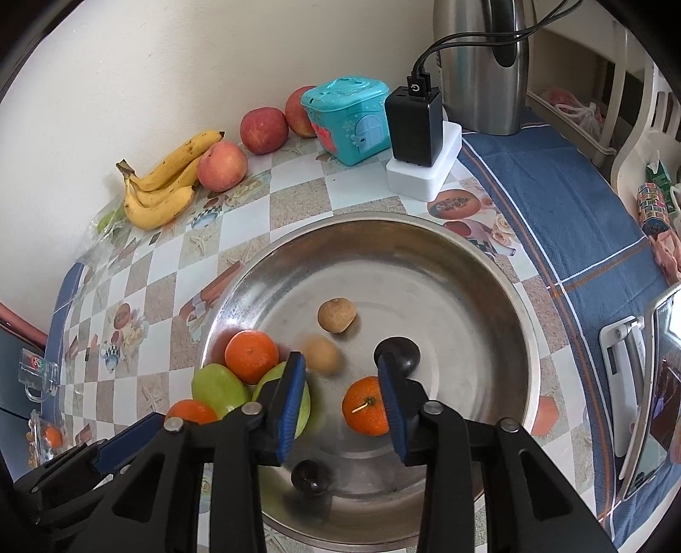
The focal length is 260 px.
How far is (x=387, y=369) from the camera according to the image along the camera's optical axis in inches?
4.13

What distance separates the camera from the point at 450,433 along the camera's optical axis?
0.208ft

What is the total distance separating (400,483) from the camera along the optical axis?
0.134 m

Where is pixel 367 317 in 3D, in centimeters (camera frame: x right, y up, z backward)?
(2.1, -1.9, -19.2)

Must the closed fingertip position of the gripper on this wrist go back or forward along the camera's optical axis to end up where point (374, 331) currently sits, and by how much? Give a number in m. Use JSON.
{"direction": "forward", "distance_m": 0.057}

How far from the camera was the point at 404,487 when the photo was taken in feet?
0.431

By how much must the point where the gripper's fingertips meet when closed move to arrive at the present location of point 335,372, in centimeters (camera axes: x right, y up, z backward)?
(-0.4, -2.0, -5.1)

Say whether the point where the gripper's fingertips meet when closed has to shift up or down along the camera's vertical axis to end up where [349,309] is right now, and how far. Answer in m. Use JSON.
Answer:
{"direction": "up", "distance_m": 0.025}

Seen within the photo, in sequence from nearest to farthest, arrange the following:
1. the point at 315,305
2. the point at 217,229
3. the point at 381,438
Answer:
the point at 381,438
the point at 315,305
the point at 217,229

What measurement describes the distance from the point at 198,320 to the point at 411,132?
0.261m

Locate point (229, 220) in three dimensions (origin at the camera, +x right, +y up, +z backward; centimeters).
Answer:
(-13.1, 8.7, -28.5)

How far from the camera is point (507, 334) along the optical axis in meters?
0.137

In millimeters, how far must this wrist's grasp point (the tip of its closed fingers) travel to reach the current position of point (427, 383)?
70

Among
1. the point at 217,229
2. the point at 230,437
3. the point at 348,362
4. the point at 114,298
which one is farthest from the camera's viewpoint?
the point at 114,298

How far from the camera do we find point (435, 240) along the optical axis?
0.173 metres

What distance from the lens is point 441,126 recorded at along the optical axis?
0.181 m

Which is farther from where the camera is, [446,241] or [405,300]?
[405,300]

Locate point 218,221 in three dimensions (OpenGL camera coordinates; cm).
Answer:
(-14.8, 8.7, -28.9)

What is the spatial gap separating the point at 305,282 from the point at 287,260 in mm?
24

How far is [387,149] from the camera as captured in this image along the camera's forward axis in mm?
273

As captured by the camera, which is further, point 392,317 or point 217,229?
point 217,229

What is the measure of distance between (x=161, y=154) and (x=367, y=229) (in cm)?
44.8

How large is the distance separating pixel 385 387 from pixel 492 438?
0.160 feet

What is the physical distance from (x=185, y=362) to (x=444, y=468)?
9.63 inches

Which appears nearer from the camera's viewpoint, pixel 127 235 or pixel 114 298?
pixel 114 298

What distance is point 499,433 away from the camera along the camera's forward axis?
61 mm

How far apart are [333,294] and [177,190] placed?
0.301 metres
